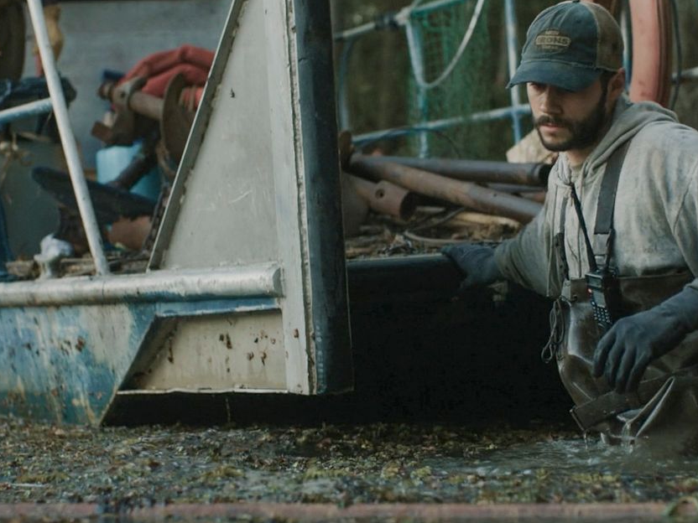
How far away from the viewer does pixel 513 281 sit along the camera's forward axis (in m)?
5.41

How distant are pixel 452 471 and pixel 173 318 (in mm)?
1308

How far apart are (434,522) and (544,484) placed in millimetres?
572

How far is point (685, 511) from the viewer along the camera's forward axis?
3783mm

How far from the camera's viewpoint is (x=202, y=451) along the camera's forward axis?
5.32m

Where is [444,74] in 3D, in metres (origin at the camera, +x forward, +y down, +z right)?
(8.33, -0.95, 0.48)

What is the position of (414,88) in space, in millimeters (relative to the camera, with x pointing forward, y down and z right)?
(9132, -961, 361)

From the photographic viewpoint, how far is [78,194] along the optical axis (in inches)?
230

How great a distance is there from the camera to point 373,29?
9.03 metres

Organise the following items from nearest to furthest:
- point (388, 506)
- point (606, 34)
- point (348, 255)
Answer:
point (388, 506), point (606, 34), point (348, 255)

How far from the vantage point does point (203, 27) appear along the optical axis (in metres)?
8.77

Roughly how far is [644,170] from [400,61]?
56.1 feet

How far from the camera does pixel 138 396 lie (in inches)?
235

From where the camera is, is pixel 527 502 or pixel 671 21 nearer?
pixel 527 502

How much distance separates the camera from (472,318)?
611 centimetres

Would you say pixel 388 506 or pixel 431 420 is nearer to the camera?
pixel 388 506

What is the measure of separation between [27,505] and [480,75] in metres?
4.97

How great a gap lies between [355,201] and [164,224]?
1.26 meters

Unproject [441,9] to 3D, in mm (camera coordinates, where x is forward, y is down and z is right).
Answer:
(8883, -1360, 500)

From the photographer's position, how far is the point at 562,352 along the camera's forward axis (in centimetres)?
502

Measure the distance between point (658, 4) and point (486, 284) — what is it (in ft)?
4.56

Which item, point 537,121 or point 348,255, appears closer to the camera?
point 537,121

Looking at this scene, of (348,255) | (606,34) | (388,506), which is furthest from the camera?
(348,255)
